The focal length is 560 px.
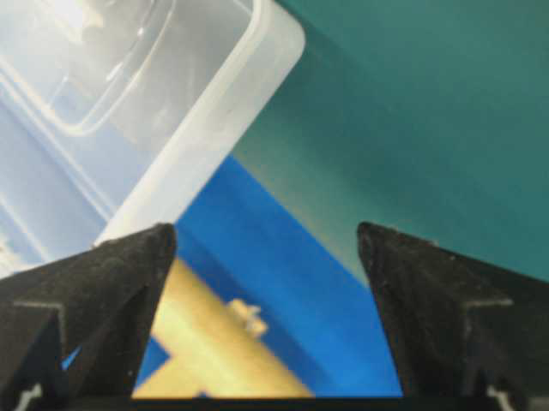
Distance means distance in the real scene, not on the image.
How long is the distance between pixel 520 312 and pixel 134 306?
0.084m

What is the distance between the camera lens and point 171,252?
0.151m

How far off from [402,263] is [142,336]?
0.201 ft

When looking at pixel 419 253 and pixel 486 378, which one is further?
pixel 419 253

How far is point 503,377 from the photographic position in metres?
0.078

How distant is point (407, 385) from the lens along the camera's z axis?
12.1cm

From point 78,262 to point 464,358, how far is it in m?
0.076

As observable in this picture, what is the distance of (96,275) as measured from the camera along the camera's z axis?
0.349 ft

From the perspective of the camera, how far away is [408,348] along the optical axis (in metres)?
0.123

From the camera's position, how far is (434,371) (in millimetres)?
117

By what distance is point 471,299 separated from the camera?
92 mm

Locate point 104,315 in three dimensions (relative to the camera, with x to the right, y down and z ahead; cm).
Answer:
(-3.1, 1.9, 10.5)

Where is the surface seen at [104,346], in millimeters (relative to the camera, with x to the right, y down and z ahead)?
(-37, 30, 124)

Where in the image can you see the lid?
[147,94]

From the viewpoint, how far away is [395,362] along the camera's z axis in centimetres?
12.9

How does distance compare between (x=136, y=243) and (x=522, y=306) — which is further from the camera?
(x=136, y=243)

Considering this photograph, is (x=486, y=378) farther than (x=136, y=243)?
No

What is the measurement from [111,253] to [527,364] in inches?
3.30
